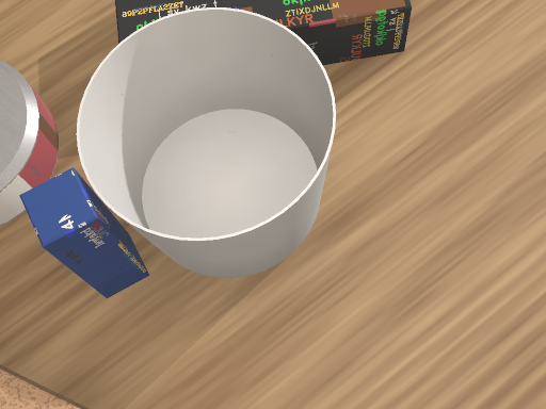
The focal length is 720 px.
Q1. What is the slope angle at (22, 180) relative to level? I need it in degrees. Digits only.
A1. 90

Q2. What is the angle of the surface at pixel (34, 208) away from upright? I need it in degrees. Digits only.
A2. 89

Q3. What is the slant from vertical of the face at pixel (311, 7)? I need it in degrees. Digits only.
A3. 90

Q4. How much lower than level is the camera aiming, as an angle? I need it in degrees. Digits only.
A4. 69

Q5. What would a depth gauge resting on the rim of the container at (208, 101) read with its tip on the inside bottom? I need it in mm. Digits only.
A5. 73

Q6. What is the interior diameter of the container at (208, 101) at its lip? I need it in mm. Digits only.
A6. 99

